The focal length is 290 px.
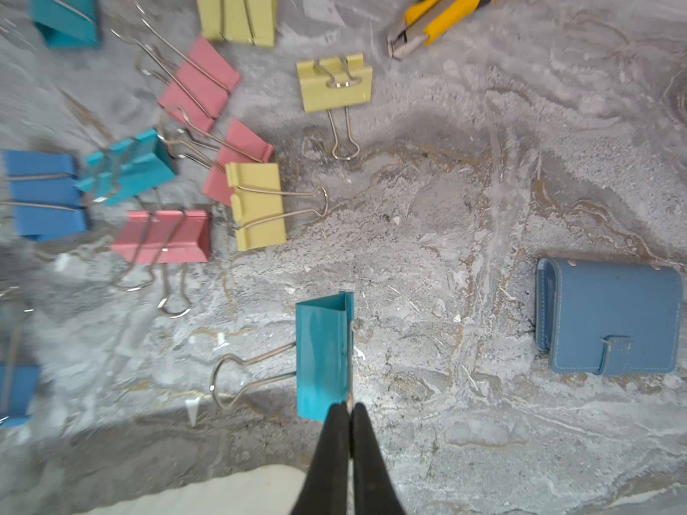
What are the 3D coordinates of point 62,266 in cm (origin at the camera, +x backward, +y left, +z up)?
(-21.1, 20.2, -0.6)

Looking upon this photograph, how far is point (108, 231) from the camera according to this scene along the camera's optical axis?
214 mm

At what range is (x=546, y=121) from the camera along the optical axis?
23.6 cm

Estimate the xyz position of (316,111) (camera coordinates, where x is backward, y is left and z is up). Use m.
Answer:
(-0.220, 0.021, 0.104)

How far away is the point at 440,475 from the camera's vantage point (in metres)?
0.224

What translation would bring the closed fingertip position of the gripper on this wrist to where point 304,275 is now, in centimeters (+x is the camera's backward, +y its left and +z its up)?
(-12.5, 3.2, 3.7)

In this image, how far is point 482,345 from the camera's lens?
0.228 m

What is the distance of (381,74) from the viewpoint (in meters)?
0.227

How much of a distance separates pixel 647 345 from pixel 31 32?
51.0 centimetres

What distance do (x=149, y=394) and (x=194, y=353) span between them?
0.041 meters

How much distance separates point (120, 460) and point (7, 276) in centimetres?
14.6

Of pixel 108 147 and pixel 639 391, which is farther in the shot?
pixel 639 391

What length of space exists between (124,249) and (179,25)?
6.38 inches

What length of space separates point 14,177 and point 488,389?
0.361 meters

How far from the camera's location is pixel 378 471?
6.4cm

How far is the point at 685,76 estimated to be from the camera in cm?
24.5

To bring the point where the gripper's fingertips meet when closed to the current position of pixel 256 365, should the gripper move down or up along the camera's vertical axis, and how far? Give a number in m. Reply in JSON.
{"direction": "down", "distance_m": 0.025}

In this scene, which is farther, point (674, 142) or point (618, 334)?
point (674, 142)

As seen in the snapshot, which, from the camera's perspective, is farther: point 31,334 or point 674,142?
point 674,142

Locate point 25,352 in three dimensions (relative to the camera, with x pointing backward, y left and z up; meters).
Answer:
(-0.208, 0.223, -0.062)

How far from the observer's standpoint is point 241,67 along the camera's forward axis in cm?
22.2

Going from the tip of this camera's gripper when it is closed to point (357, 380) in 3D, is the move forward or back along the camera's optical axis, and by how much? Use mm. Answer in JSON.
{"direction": "forward", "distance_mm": 125}

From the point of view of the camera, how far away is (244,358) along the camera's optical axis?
216 mm

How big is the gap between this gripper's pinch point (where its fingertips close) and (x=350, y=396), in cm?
2.3

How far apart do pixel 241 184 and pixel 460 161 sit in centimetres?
16.9
